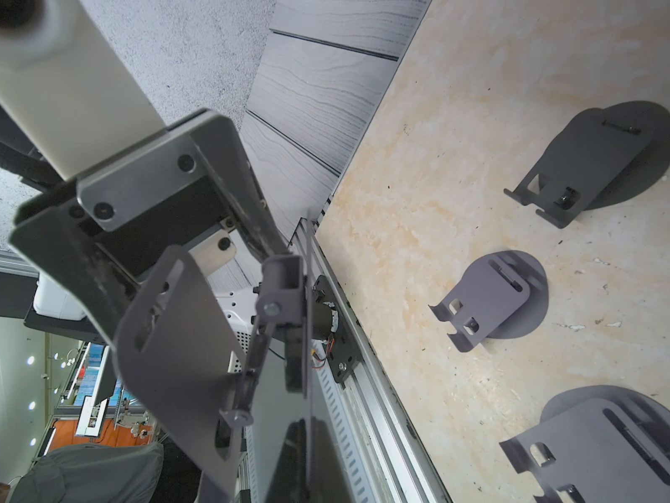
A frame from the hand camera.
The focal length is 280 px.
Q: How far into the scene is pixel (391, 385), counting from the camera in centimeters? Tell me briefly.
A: Relative to the camera, pixel (391, 385) sits at a depth of 39.1 cm.
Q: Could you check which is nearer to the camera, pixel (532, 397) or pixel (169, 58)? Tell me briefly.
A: Between pixel (169, 58) and pixel (532, 397), the nearer to the camera turns out to be pixel (532, 397).
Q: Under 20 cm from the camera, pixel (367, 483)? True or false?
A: false
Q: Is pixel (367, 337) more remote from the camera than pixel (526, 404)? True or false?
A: true
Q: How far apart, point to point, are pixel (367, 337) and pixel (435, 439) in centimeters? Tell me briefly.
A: Straight-line distance, pixel (367, 337) to pixel (435, 439): 16.3 cm.
